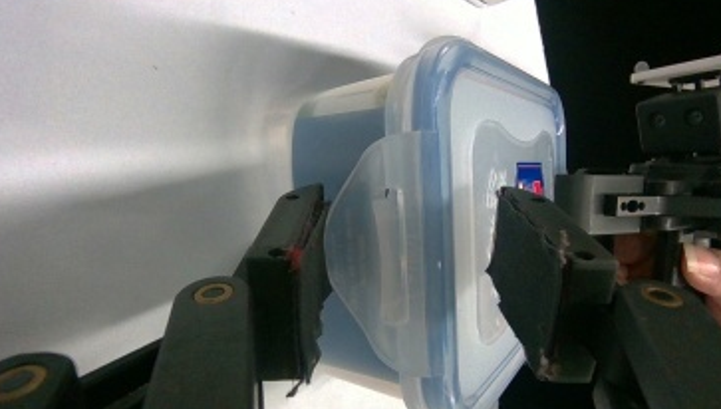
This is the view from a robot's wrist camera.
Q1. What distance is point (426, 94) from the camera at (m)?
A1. Approx. 0.080m

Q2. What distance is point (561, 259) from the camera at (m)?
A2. Approx. 0.068m

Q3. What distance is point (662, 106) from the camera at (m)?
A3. Approx. 0.229m

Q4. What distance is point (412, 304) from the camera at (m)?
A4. Approx. 0.082m

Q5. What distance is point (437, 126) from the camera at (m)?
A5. Approx. 0.080m

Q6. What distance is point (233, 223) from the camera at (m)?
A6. Approx. 0.113m

